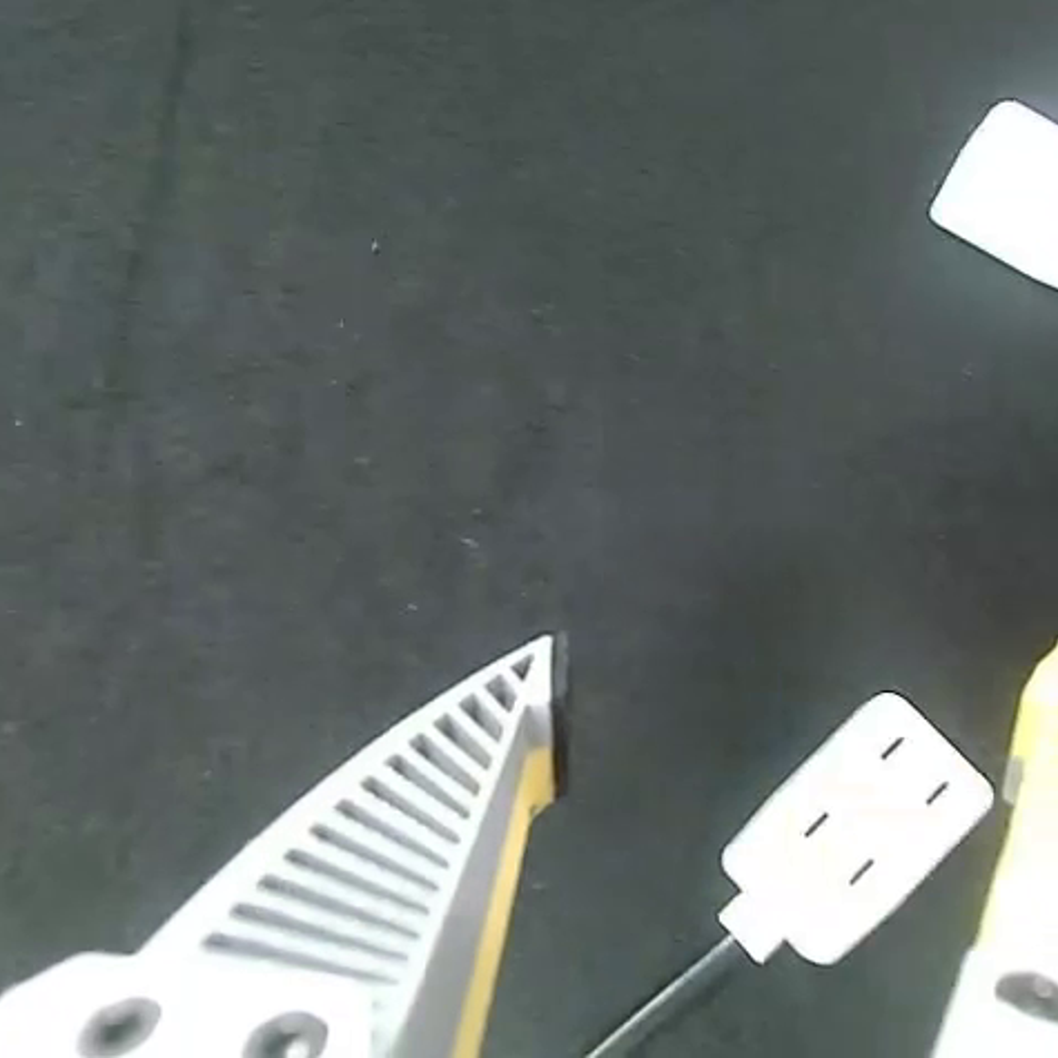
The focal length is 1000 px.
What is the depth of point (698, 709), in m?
0.24
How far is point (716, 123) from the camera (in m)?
0.32
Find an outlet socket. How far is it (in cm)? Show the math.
Pixel: (863, 825)
Opposite edges: (741, 945), (945, 740)
Apparent size = √((945 - 741)² + (945 - 740)²) = 289 px
Real size ≈ 6.7 cm
Distance = focal length × real size / apparent size = 1000 × 6.7 / 289 = 23.2 cm
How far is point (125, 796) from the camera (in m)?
0.22
